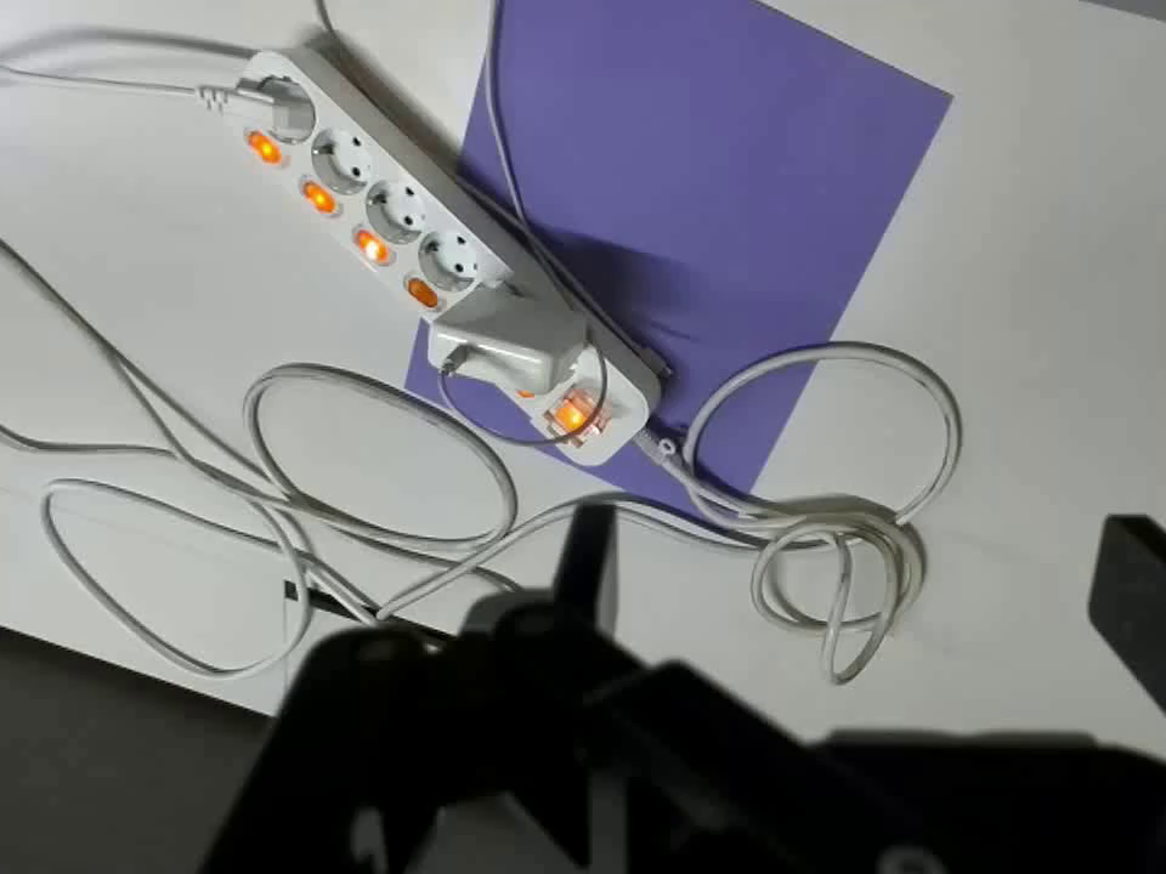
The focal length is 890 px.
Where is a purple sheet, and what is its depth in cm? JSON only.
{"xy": [714, 182], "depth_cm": 53.7}
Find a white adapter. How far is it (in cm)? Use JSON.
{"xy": [514, 334], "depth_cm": 49.6}
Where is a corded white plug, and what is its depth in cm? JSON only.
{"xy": [266, 111], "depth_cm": 51.1}
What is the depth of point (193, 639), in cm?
82.5
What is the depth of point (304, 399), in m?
0.672
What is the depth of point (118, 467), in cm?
74.2
